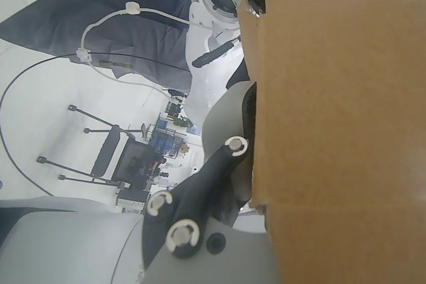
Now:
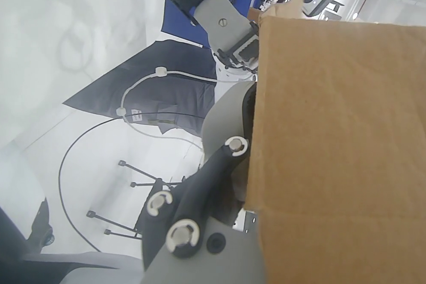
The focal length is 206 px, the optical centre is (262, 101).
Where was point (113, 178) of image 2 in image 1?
[63, 123]
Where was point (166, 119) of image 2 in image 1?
[120, 61]
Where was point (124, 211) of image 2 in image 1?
[78, 157]
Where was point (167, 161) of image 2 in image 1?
[124, 108]
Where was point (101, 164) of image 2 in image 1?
[48, 108]
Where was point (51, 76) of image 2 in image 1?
out of view
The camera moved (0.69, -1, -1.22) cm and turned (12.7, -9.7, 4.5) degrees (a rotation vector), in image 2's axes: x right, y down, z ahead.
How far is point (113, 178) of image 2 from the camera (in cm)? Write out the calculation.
Same point in image 1: (63, 123)
Lens distortion: too large to triangulate
Estimated depth: about 188.0 cm
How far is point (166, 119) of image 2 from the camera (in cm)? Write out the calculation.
Same point in image 1: (120, 61)
Lens distortion: too large to triangulate
Estimated depth: about 74.1 cm
